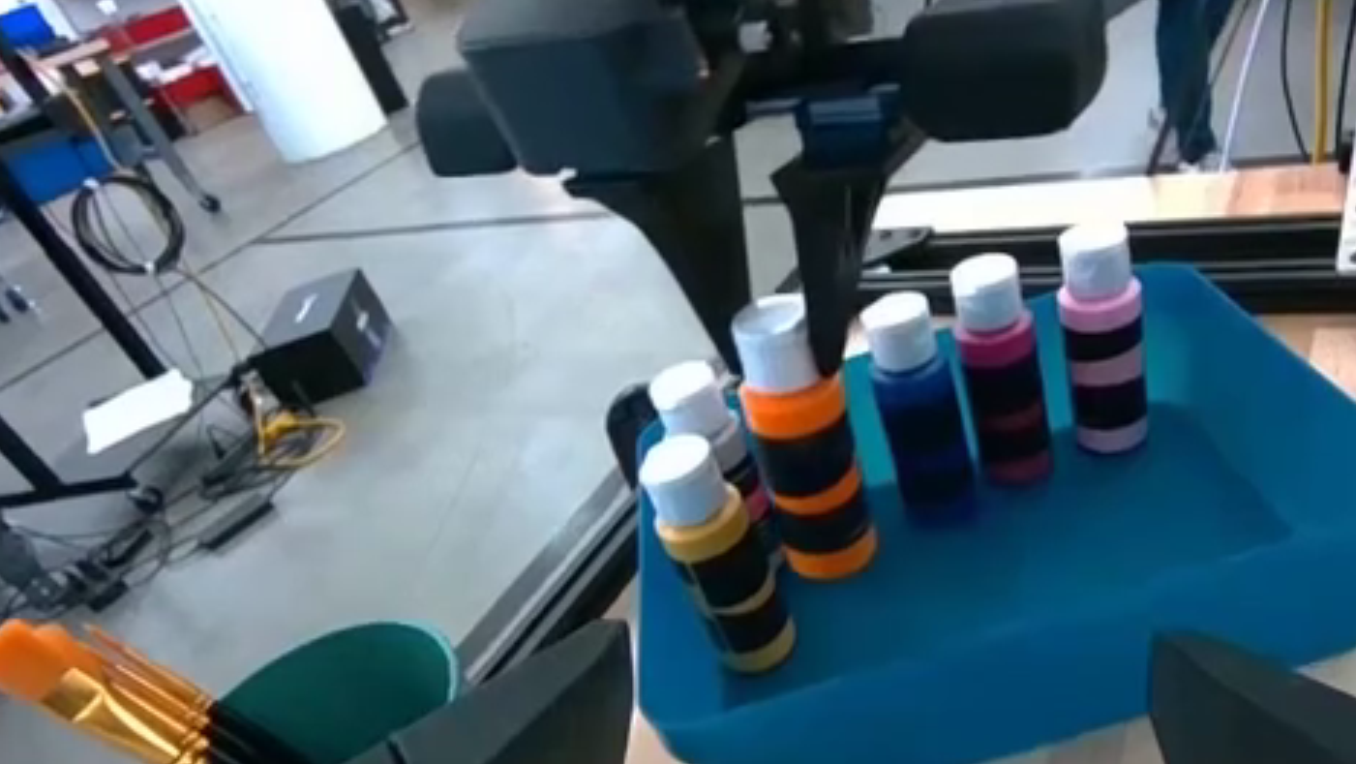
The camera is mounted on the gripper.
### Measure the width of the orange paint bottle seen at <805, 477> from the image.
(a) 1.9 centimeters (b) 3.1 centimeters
b

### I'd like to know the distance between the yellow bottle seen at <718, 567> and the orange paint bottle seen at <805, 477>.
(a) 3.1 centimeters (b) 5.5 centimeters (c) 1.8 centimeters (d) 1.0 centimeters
b

